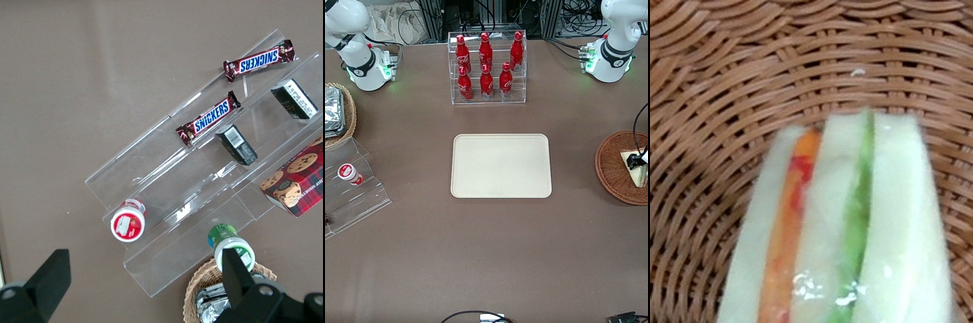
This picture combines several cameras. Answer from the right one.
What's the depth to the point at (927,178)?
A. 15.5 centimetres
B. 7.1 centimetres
A
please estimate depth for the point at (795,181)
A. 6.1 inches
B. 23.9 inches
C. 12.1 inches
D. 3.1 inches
A
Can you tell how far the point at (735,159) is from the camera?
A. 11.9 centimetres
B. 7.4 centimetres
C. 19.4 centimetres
C
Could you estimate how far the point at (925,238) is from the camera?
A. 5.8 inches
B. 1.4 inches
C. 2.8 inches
A
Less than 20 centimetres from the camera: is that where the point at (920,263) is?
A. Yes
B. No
A
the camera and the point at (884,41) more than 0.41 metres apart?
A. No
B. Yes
A
